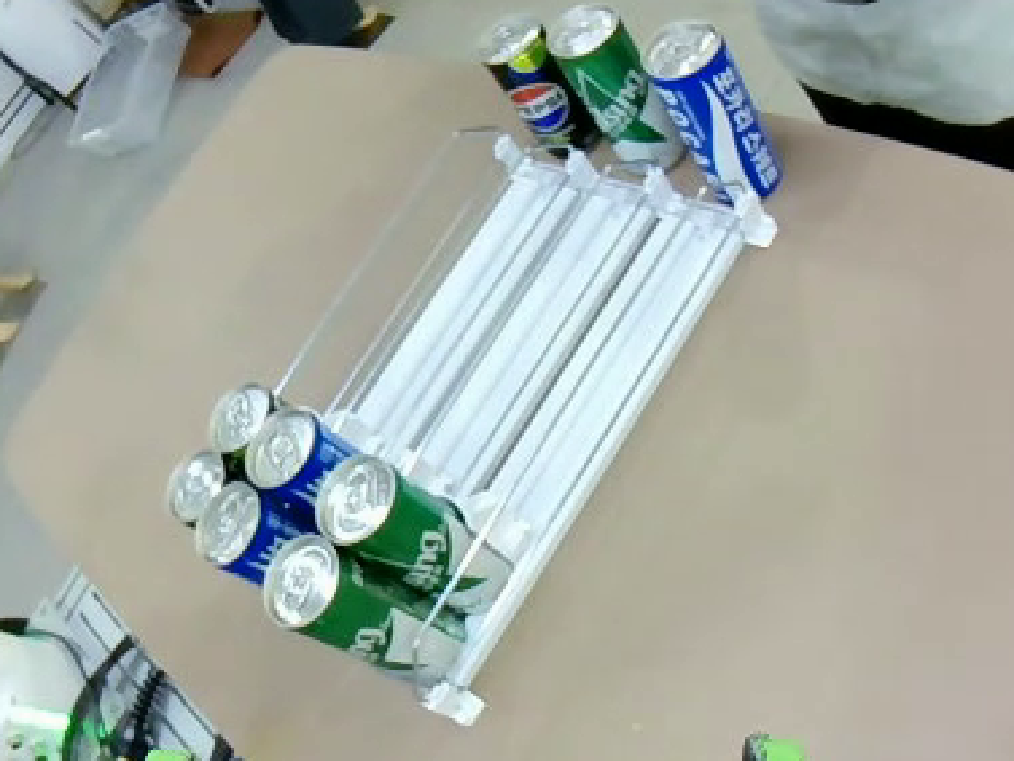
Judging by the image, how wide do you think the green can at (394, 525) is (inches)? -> 1.9 inches
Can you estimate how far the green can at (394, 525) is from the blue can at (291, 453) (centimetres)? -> 9.0 centimetres
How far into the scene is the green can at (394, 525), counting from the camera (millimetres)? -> 505 millimetres
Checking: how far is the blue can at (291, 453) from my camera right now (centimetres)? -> 55.6 centimetres
